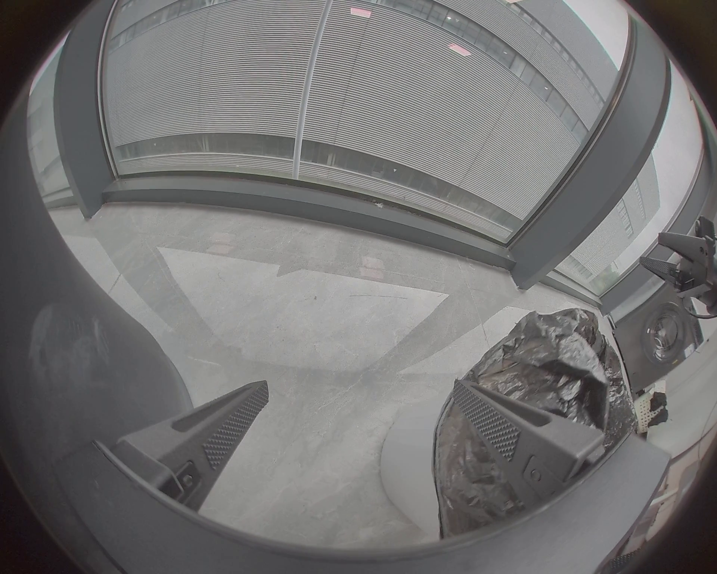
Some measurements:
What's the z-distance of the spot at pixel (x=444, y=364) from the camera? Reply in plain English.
Relative to the camera, the spot at pixel (x=444, y=364) sits at a depth of 317 mm.
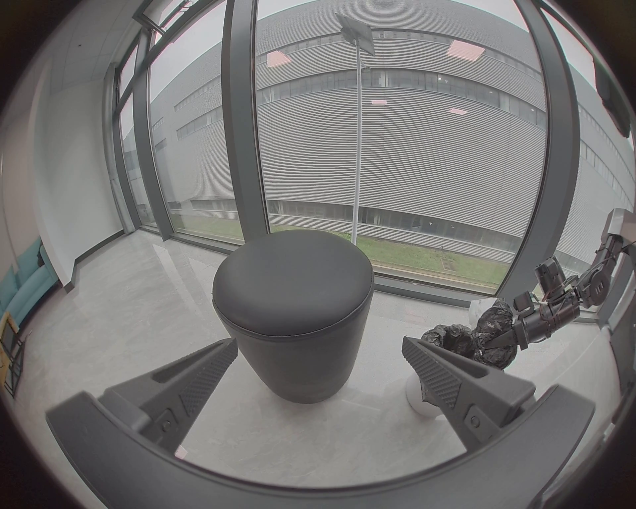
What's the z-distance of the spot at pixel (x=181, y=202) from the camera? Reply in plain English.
Relative to the camera, the spot at pixel (x=181, y=202) sits at a depth of 1302 mm.
